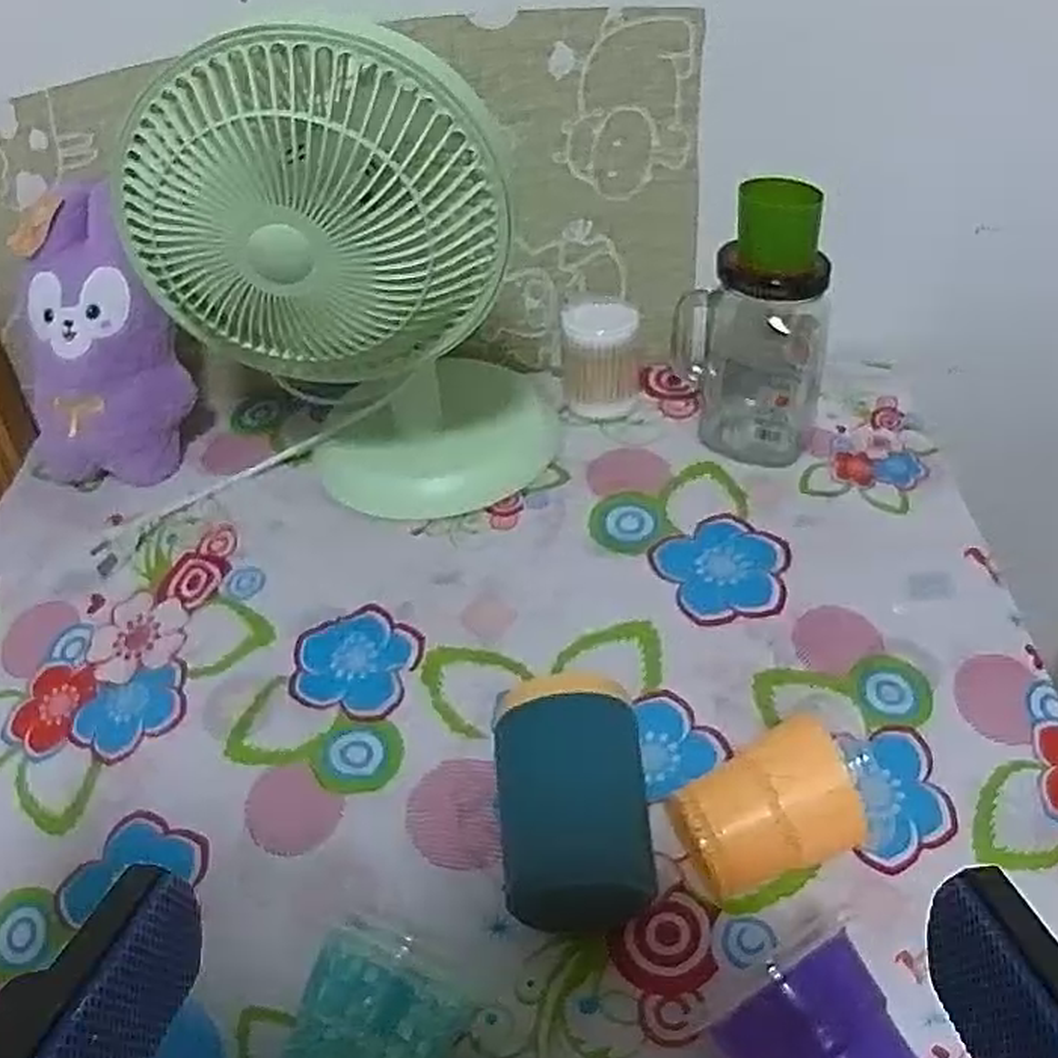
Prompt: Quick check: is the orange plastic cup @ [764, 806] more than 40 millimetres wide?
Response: Yep.

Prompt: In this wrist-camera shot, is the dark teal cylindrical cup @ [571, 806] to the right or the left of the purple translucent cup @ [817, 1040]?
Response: left

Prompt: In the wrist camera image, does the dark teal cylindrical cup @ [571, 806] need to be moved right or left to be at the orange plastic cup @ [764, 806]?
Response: right

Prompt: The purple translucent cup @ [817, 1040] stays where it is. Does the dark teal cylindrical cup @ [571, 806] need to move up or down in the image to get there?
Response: down

